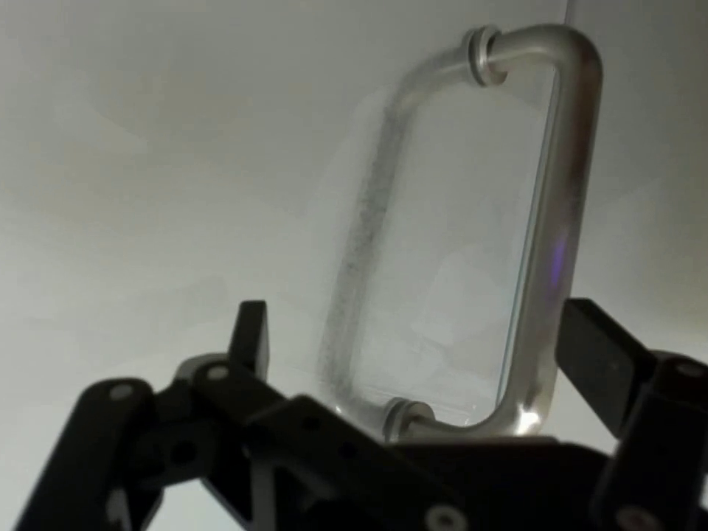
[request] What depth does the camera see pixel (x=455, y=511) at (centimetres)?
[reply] It's 7.1cm away.
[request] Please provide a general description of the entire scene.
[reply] A brushed metal fixture is mounted on a pale, translucent glass surface, with a fainter matching shape visible beside it. The dark jaws of a gripper extend into the lower part of the view. The background is plain and light grey.
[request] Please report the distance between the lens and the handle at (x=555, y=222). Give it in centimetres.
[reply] Around 24.3cm.
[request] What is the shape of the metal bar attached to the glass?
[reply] The bar is shaped like an elongated letter D, with rounded corners at both ends.
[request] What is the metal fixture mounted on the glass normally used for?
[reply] It is normally used for pulling or pushing a door open and closed.
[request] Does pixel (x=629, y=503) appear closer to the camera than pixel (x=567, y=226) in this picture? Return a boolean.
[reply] true
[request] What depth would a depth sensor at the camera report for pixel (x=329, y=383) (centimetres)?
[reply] Somewhere near 29.8cm.
